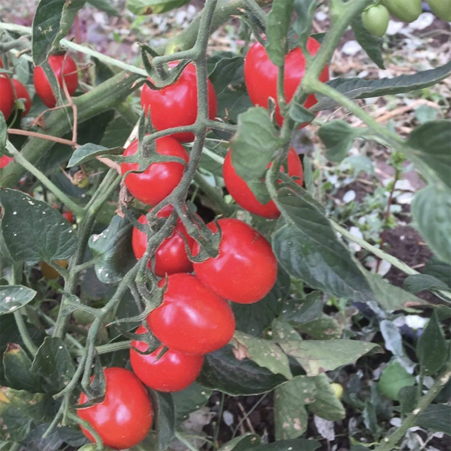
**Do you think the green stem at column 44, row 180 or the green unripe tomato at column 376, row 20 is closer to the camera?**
Closer: the green unripe tomato

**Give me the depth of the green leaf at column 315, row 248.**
Approximately 0.310m.

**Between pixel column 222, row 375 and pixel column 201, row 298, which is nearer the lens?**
It looks like pixel column 201, row 298 is nearer.

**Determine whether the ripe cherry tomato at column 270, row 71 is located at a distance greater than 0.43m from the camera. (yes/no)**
No.

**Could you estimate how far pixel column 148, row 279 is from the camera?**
Around 0.343m.

